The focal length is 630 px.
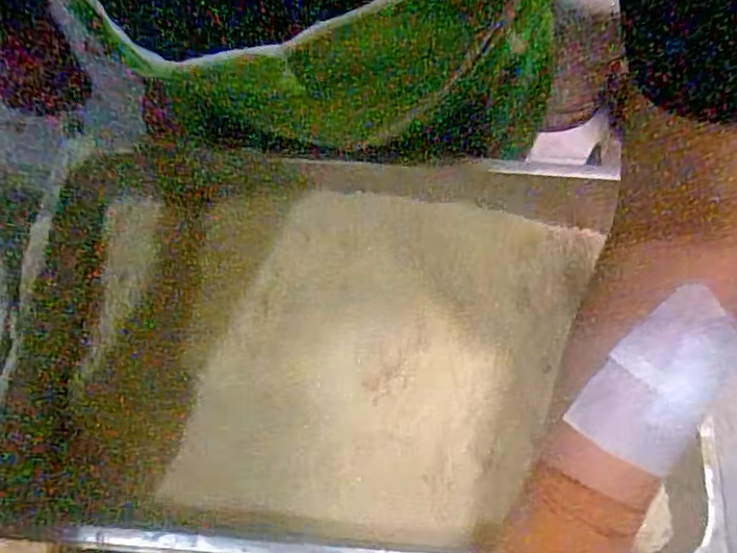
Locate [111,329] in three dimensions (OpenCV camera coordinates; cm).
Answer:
(-22.3, 4.6, 53.4)

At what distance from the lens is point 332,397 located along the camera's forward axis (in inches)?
21.26

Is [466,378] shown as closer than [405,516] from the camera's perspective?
No

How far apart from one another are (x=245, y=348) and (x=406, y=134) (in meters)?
0.231

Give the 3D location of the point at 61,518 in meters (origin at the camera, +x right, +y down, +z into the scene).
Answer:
(-0.237, 0.186, 0.466)

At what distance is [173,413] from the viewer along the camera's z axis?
0.532 meters

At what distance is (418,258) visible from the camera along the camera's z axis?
570mm

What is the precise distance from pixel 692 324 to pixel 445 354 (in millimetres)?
246

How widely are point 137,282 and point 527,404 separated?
0.357 meters

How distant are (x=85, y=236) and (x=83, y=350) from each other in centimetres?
9.8

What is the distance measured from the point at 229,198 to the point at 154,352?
0.509ft

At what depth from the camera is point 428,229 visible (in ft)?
1.902

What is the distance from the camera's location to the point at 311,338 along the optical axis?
0.560 metres

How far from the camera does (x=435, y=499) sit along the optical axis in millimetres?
486

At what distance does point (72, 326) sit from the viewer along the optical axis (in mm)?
518

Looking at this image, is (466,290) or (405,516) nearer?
(405,516)

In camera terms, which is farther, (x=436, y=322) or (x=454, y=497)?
(x=436, y=322)

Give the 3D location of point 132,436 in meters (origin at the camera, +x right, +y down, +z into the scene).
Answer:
(-0.199, 0.135, 0.513)

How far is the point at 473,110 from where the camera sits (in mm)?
484

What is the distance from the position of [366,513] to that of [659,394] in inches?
9.93

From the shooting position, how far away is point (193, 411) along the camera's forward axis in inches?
21.22
